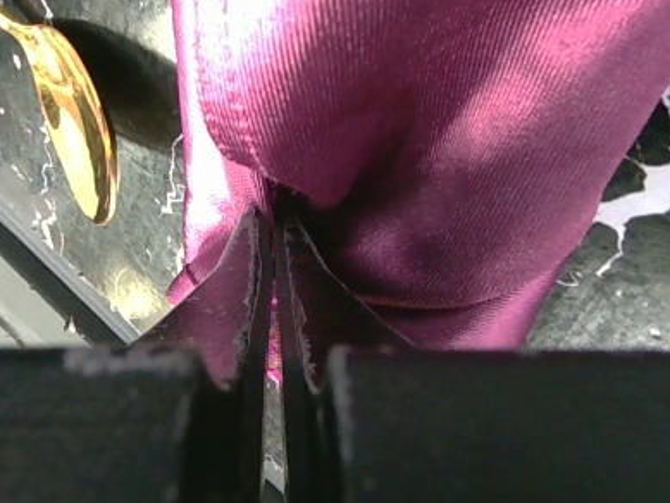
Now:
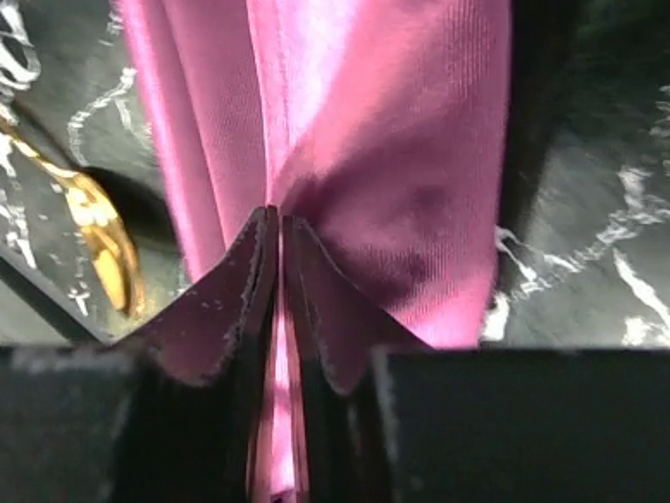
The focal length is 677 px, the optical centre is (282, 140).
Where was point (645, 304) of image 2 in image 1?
out of view
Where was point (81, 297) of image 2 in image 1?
[47, 222]
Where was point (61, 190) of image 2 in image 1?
[21, 64]
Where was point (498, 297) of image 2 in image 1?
out of view
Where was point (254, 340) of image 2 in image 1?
on the gripper
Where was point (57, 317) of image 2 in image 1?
[19, 254]
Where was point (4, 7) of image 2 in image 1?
out of view
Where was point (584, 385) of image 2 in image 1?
on the gripper
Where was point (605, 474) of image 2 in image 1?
on the gripper
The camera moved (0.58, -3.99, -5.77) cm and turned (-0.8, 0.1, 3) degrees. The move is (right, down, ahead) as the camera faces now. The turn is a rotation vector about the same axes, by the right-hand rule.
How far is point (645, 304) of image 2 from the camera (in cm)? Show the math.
Match in image 1: out of view, so can't triangulate
Depth: about 12.9 cm
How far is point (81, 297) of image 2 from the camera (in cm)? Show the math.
Match in image 1: (47, 222)
Lens distortion: small
With the camera's turn undone = (47, 222) rotated by (0.8, -0.1, -3) degrees = (50, 225)
Shift in y = 225 - 297 = -72 px
Pixels from centre = 225 - 140 = 85 px
Depth = (focal length * move down - pixels from centre * move ahead) / shift = (677 * (-3.99) - 85 * (-5.77)) / (-72) = (-2701.23 - (-490.45)) / (-72) = -2210.78 / (-72) = 30.7 cm
